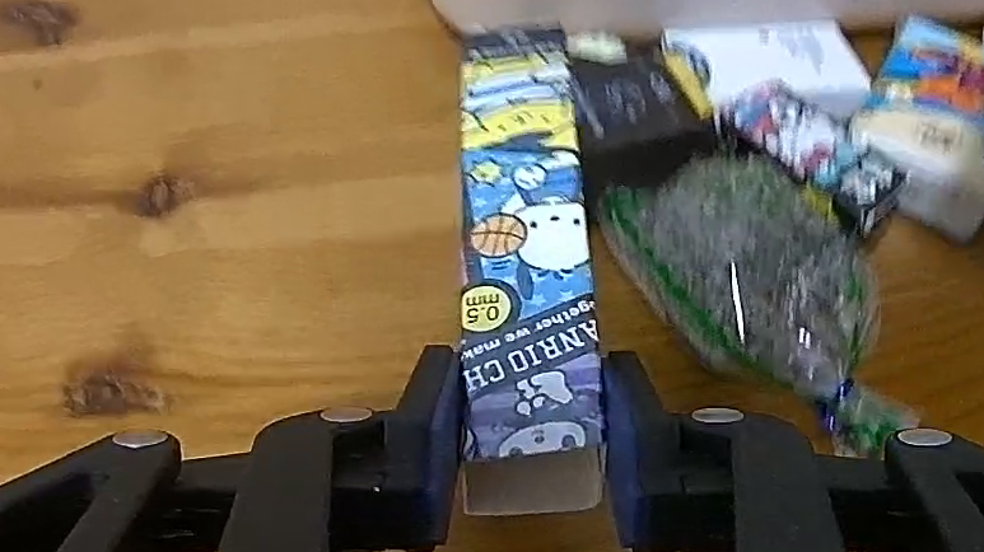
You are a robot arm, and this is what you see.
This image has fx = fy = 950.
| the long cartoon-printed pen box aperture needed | 2 centimetres |
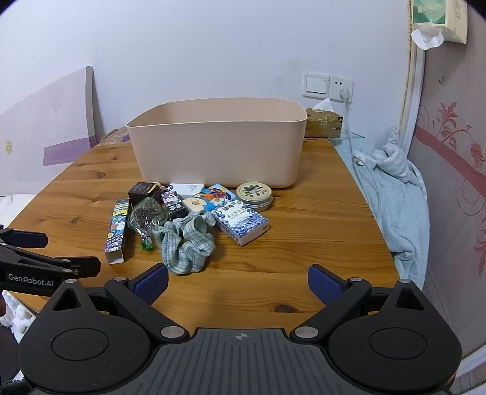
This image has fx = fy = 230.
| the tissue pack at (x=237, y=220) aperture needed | 6 centimetres |
